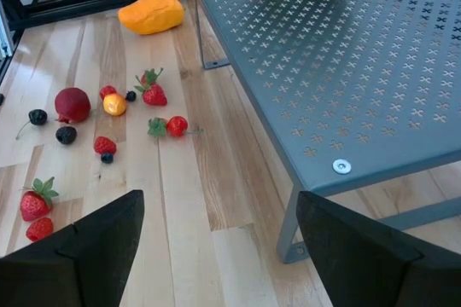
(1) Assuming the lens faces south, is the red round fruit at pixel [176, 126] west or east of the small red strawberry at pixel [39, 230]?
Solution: west
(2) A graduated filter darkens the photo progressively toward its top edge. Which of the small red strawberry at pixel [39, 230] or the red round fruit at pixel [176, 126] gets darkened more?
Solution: the red round fruit
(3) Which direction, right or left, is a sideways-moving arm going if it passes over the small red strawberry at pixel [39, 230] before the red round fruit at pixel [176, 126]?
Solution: right
